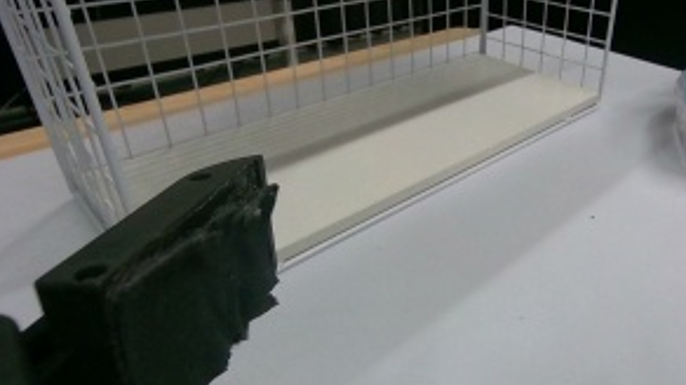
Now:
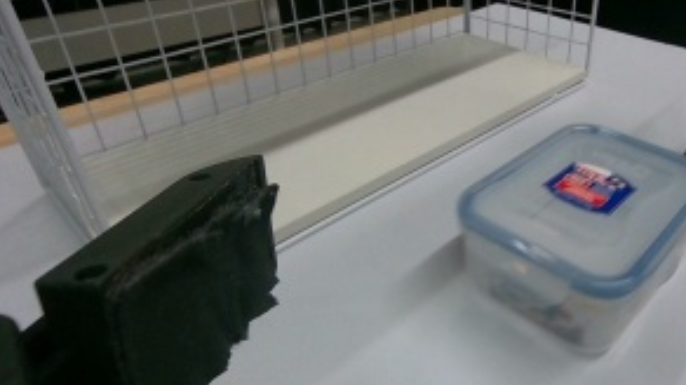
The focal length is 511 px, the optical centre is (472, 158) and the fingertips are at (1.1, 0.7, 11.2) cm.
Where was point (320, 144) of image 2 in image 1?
[339, 158]
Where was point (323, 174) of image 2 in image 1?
[341, 188]
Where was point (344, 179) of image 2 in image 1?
[362, 193]
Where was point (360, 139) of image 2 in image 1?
[378, 155]
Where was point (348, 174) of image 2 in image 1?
[367, 189]
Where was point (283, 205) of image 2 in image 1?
[303, 217]
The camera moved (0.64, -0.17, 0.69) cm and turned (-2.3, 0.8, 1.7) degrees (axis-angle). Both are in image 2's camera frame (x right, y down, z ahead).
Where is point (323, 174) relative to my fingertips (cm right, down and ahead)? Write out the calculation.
Same point in image 1: (341, 188)
Lens distortion: small, but there's too little parallax to triangulate reliably
Depth by eye ≈ 32.3 cm
Right of the camera = (x - centre x) * depth / focal length = (323 - 472) * 32.3 / 511 = -9.4 cm
Down from the camera = (y - centre y) * depth / focal length = (174 - 158) * 32.3 / 511 = 1.0 cm
From the fingertips = (right, down, depth) - fingertips = (-9.4, 1.0, 32.3) - (1.1, 0.7, 11.2) = (-10.5, 0.3, 21.1) cm
If I closed now, would that point be between the fingertips? no
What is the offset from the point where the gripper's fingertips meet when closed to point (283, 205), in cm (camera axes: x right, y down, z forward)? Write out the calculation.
Same point in image 1: (303, 217)
Lens distortion: small, but there's too little parallax to triangulate reliably
Depth by eye ≈ 29.3 cm
Right of the camera = (x - centre x) * depth / focal length = (283 - 472) * 29.3 / 511 = -10.8 cm
Down from the camera = (y - centre y) * depth / focal length = (205 - 158) * 29.3 / 511 = 2.7 cm
From the fingertips = (right, down, depth) - fingertips = (-10.8, 2.7, 29.3) - (1.1, 0.7, 11.2) = (-11.9, 2.0, 18.1) cm
If I closed now, would that point be between the fingertips? no
